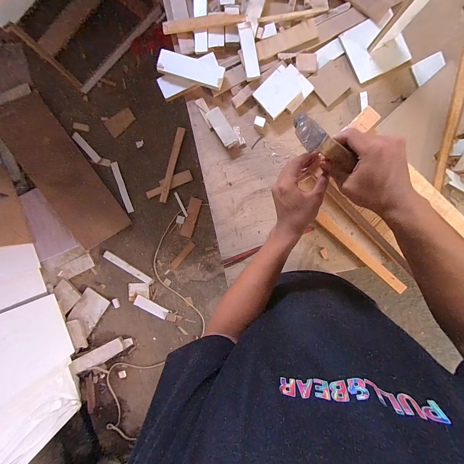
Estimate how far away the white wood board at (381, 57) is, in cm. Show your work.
Edge pixels: (349, 61), (402, 35)
Physical size: about 17.1 cm
Apparent size = sqrt((402 - 349)^2 + (61 - 35)^2) = 59 px
Focal length: about 210 px
Distance = focal length * physical size / apparent size = 210 * 17.1 / 59 = 60.9 cm
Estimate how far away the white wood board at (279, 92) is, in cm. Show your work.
Edge pixels: (262, 107), (296, 73)
Physical size: about 14.0 cm
Apparent size = sqrt((296 - 262)^2 + (107 - 73)^2) = 48 px
Distance = focal length * physical size / apparent size = 210 * 14.0 / 48 = 61.2 cm
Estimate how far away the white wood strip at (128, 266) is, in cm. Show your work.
Edge pixels: (103, 252), (152, 283)
Physical size: about 39.1 cm
Apparent size = sqrt((152 - 103)^2 + (283 - 252)^2) = 58 px
Distance = focal length * physical size / apparent size = 210 * 39.1 / 58 = 141.6 cm
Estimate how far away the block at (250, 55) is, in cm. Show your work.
Edge pixels: (244, 22), (253, 80)
Physical size: about 16.7 cm
Apparent size = sqrt((253 - 244)^2 + (80 - 22)^2) = 59 px
Distance = focal length * physical size / apparent size = 210 * 16.7 / 59 = 59.4 cm
